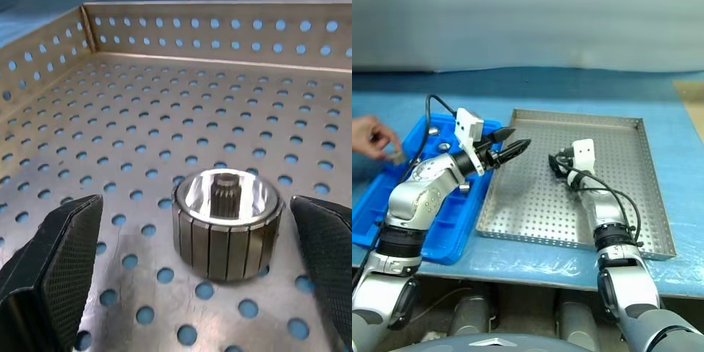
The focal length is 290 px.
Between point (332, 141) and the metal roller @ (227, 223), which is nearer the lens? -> the metal roller @ (227, 223)
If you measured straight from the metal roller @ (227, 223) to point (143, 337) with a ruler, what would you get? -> 4.2 centimetres
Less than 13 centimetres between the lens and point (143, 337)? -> yes
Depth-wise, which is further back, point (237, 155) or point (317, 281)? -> point (237, 155)
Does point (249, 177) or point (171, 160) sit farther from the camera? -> point (171, 160)
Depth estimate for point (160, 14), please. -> 21.7 centimetres
